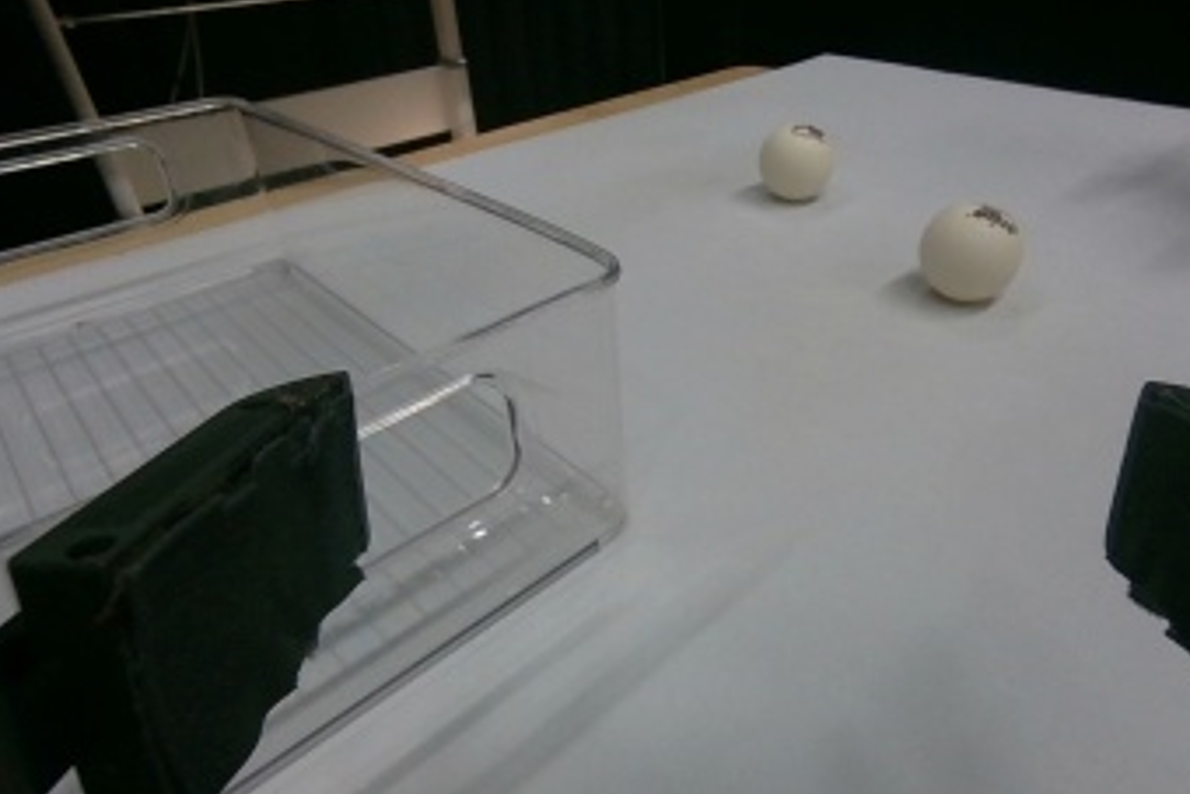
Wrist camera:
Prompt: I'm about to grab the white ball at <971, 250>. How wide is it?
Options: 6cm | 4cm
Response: 4cm

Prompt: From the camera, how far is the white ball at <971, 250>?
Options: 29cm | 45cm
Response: 29cm

